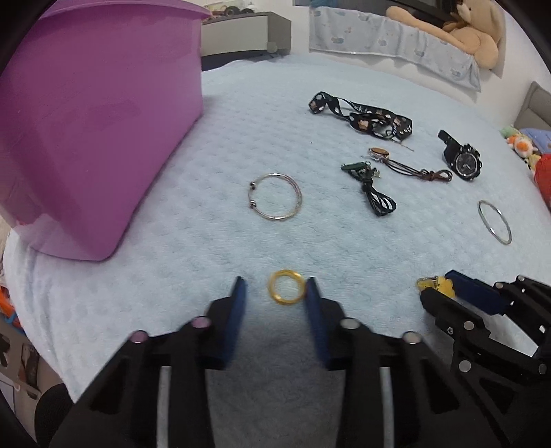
Which is nearer to us in this shot, the light blue blanket at x=240, y=131 or the surface at x=333, y=325? Answer: surface at x=333, y=325
Which is nearer to us in this shot, the surface at x=450, y=194 or the patterned black ribbon at x=362, y=115? Answer: surface at x=450, y=194
Which is nearer to us in this shot, the surface at x=100, y=286 or the surface at x=329, y=320? Answer: surface at x=329, y=320
Which is nearer to us in this shot, the surface at x=239, y=221 or the surface at x=392, y=344? Answer: surface at x=392, y=344
Please compute the straight-line distance between the surface at x=239, y=221 and the patterned black ribbon at x=362, y=115. I need it in inches. A rough figure will do. Answer: 9
I'm wondering how far the surface at x=450, y=194 is from the light blue blanket at x=240, y=131. I need it in inches. A rough figure will do. Answer: 11
distance from the surface at x=392, y=344 to the surface at x=329, y=320? I need it in inches. A rough figure will do. Answer: 1
What's the distance to the surface at x=216, y=184 from the camera position? I need it in inches. A rough figure will do. Answer: 7
